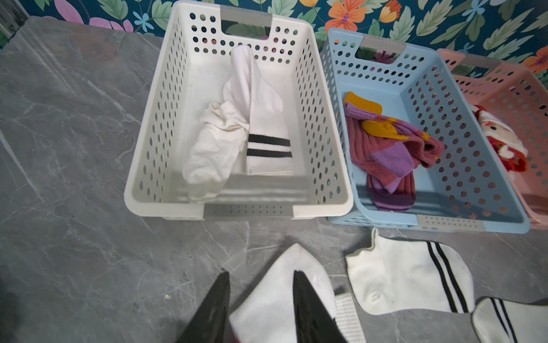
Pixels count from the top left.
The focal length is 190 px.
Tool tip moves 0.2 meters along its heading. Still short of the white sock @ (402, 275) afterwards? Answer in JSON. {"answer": false}
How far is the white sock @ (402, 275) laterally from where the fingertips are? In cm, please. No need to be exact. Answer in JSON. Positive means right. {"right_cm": 18}
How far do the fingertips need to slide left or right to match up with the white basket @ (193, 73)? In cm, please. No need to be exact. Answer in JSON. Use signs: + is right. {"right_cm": -12}
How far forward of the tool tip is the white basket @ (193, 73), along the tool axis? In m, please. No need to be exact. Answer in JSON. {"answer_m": 0.30}
